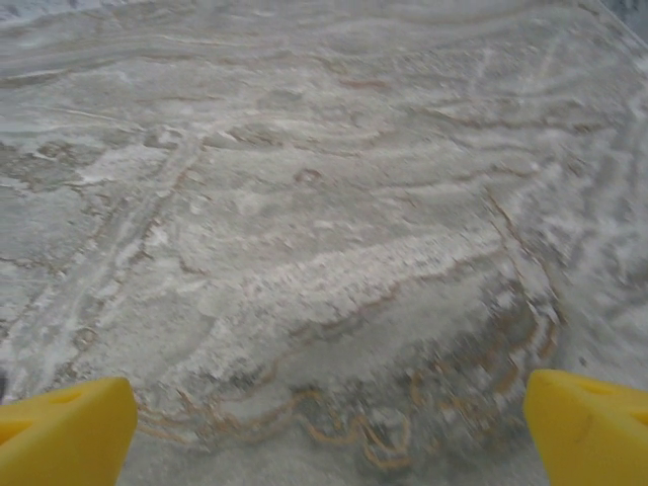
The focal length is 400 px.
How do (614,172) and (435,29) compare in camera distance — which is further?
(435,29)

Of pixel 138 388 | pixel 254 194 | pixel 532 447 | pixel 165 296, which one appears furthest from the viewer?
pixel 254 194

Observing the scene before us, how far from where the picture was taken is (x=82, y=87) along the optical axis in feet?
0.991

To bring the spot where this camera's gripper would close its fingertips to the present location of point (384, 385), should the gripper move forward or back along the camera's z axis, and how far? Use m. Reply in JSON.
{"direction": "forward", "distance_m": 0.062}

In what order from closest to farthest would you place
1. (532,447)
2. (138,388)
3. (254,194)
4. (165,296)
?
(532,447) < (138,388) < (165,296) < (254,194)

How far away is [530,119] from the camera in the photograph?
9.28 inches

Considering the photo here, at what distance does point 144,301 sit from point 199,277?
28 millimetres

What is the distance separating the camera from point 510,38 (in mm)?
287

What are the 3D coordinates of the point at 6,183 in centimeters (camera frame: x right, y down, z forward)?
(-20.0, -3.8, 24.6)

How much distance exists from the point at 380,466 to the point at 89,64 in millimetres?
360

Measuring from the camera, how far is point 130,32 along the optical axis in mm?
347

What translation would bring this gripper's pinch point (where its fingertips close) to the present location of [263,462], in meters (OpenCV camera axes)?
(-0.024, 0.045, 0.051)

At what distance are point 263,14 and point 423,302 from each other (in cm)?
29.8

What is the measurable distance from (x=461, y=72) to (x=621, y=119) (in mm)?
100

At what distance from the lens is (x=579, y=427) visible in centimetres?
7.6

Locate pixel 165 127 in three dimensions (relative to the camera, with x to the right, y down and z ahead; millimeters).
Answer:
(-107, -78, 263)

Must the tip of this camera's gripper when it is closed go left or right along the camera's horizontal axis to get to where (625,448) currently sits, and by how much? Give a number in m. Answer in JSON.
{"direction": "right", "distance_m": 0.049}

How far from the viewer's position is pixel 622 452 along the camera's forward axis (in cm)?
6.5

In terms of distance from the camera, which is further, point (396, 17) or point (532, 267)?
point (396, 17)

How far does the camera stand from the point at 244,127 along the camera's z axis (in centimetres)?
25.6

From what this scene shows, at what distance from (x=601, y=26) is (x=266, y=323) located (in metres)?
0.317

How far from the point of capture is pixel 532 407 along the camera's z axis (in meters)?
0.093

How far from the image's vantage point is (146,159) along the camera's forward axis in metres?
0.247

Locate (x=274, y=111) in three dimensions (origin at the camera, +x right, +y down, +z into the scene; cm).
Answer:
(-3.4, -8.7, 26.2)

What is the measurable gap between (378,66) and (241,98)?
0.327ft

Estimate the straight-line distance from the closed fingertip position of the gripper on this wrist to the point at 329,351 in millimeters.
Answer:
73
